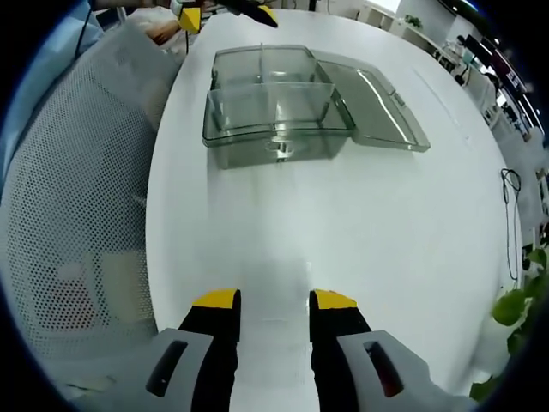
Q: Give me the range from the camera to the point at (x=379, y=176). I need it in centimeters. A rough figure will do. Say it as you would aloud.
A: sixteen centimetres
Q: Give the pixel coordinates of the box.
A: (x=275, y=111)
